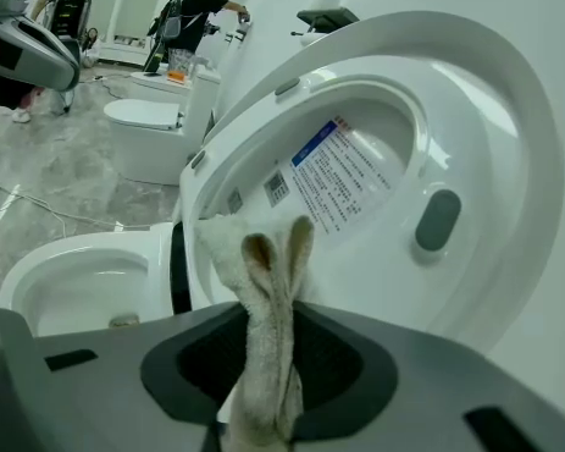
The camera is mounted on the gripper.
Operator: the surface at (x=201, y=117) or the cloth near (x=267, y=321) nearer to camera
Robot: cloth near (x=267, y=321)
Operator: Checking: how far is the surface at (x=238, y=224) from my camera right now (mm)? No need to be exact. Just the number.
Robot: 115
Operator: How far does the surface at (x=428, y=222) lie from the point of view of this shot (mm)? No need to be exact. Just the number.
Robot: 90
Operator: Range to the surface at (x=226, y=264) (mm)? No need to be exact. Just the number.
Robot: 105
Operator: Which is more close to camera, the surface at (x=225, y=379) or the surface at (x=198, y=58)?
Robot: surface at (x=225, y=379)
